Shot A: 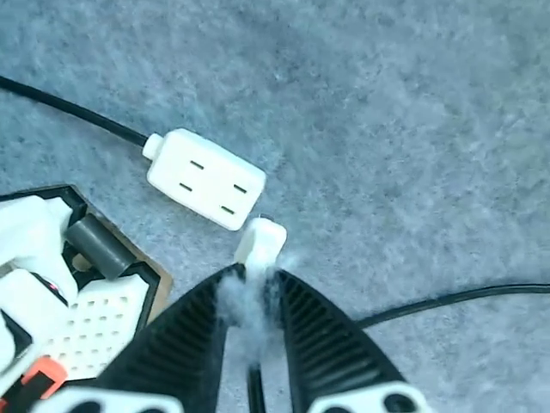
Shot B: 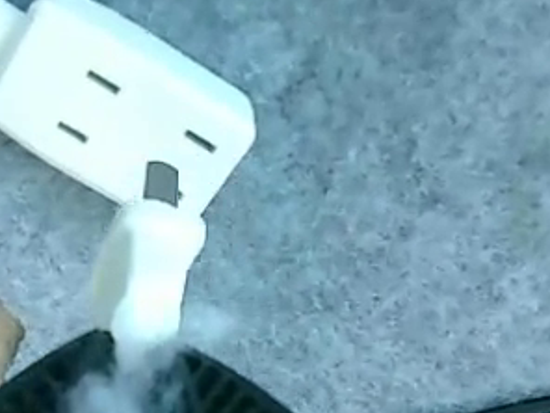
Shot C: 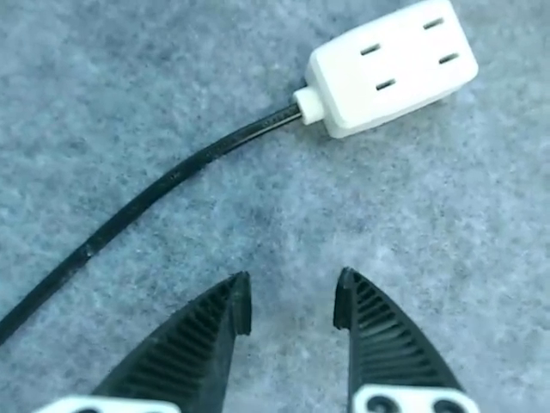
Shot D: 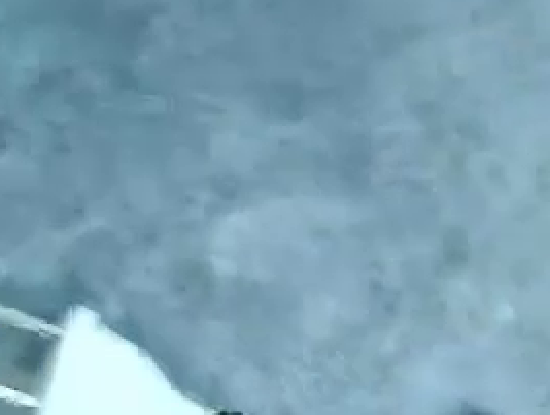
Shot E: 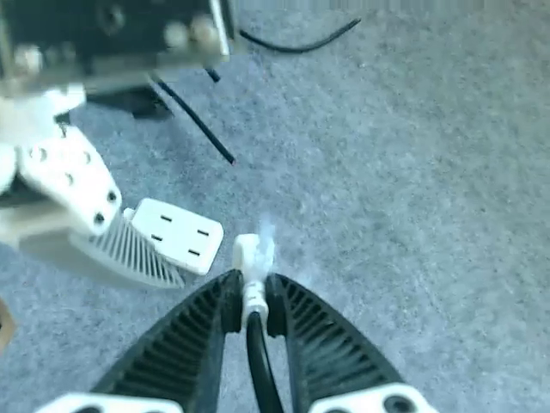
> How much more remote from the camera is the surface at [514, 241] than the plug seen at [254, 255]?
The surface at [514, 241] is farther by 0.136 meters.
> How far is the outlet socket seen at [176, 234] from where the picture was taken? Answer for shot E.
0.211 meters or so.
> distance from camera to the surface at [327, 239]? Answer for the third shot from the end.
I'd estimate 0.134 meters.
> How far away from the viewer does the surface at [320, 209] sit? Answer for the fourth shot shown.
About 0.164 meters from the camera.
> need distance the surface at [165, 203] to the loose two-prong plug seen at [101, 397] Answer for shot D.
Roughly 0.034 meters.
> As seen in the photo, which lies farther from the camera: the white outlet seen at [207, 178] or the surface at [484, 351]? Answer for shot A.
Farther: the surface at [484, 351]
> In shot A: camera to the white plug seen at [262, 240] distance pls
It's about 0.126 meters away.
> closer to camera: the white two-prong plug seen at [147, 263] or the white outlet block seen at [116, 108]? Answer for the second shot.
The white two-prong plug, it seems.
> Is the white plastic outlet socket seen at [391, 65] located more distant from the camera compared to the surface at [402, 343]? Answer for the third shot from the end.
Yes
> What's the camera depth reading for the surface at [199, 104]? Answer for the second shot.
Its depth is about 0.159 meters.
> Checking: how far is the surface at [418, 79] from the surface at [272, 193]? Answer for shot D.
The distance is about 0.033 meters.
